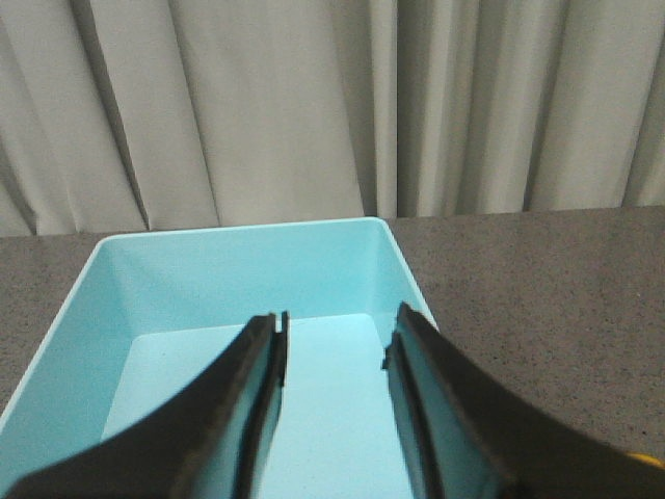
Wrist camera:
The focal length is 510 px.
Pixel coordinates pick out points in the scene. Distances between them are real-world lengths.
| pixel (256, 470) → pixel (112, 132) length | 57.5 cm. |
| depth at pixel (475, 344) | 45.5 cm. |
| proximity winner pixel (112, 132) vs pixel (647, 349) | Pixel (647, 349). |
